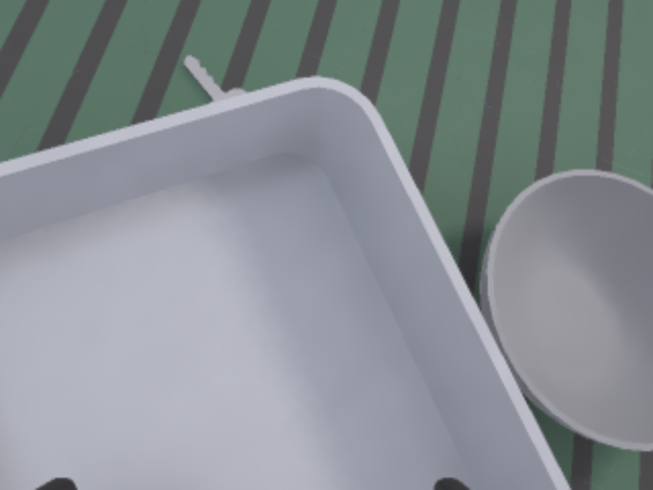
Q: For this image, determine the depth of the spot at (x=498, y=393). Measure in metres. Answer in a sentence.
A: The z-distance from the camera to the spot at (x=498, y=393) is 0.275 m.
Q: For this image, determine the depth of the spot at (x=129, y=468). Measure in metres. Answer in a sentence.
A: The z-distance from the camera to the spot at (x=129, y=468) is 0.284 m.
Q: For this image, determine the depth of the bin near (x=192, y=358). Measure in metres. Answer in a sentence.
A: The z-distance from the camera to the bin near (x=192, y=358) is 0.305 m.
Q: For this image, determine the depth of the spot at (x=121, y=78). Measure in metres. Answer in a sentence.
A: The z-distance from the camera to the spot at (x=121, y=78) is 0.341 m.
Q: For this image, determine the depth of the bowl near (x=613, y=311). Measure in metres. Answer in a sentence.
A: The z-distance from the camera to the bowl near (x=613, y=311) is 0.373 m.
